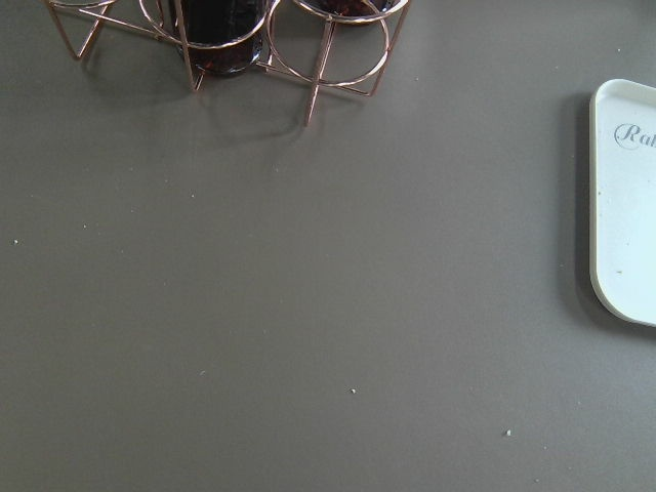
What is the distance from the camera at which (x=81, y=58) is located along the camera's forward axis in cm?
35.8

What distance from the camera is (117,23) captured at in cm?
36.8

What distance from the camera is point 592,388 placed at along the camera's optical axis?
35.1cm

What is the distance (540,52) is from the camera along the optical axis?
43.7 centimetres

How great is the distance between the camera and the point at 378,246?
13.97 inches

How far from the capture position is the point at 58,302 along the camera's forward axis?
1.005 ft

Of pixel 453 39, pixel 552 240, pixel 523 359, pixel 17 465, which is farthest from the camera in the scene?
pixel 453 39

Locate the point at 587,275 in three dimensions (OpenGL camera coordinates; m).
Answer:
(0.206, -0.021, -0.378)

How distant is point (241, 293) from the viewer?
0.33 metres

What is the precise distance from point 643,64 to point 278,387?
0.45m

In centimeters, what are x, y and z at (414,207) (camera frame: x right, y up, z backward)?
(6.7, 3.2, -36.9)

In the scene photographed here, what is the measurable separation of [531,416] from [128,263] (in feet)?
0.98

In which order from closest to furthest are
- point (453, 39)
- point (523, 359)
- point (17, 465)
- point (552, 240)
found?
1. point (17, 465)
2. point (523, 359)
3. point (552, 240)
4. point (453, 39)

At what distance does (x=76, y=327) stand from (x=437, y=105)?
1.049 feet

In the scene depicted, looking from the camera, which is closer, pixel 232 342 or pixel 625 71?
pixel 232 342

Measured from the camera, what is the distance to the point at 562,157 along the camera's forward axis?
1.334ft

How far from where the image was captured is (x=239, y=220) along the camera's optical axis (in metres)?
0.34

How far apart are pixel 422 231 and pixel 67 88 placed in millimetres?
284

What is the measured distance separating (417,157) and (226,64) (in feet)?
0.53

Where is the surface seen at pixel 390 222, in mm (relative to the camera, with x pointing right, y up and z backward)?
(47, 20, -362)

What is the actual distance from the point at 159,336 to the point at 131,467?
3.11 inches

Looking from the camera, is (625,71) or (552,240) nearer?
(552,240)

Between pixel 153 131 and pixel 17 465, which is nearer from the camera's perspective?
pixel 17 465
